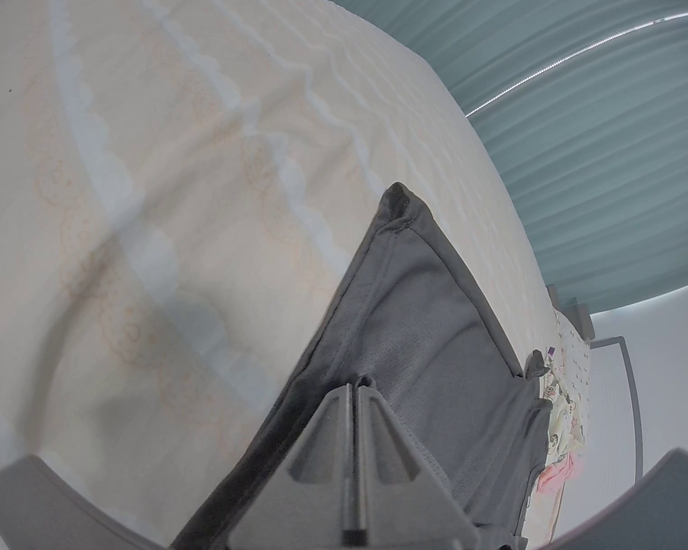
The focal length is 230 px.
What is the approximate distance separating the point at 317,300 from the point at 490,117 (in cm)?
159.4

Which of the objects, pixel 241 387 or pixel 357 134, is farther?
pixel 357 134

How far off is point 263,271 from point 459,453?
200mm

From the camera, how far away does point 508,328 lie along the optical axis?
1.049 ft

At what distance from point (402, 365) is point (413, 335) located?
0.023 meters

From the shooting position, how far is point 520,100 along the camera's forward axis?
35.70 inches

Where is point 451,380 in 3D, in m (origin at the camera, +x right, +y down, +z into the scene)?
(0.084, 0.084, 0.164)

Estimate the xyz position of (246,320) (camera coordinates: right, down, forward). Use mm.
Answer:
(-39, 18, 90)

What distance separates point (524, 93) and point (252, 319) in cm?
165.6

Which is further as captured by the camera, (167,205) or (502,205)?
(502,205)

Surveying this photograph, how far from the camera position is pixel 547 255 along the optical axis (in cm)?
132.1

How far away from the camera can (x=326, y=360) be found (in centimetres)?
10.5

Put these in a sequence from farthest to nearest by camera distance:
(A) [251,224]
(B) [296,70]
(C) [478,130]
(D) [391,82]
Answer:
(C) [478,130]
(D) [391,82]
(B) [296,70]
(A) [251,224]

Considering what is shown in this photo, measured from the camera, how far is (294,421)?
0.088 meters

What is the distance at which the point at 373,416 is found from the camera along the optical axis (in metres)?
0.071

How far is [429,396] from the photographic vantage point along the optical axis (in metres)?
0.141

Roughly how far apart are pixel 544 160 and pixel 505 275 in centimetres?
128.8

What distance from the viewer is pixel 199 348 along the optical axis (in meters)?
0.075

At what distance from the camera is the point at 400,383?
0.123 metres

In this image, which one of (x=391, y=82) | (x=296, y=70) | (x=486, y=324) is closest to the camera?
(x=296, y=70)

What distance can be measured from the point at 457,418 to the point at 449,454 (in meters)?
0.030

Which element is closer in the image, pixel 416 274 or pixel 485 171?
pixel 416 274

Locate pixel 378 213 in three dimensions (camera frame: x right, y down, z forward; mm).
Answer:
(25, -45, 167)
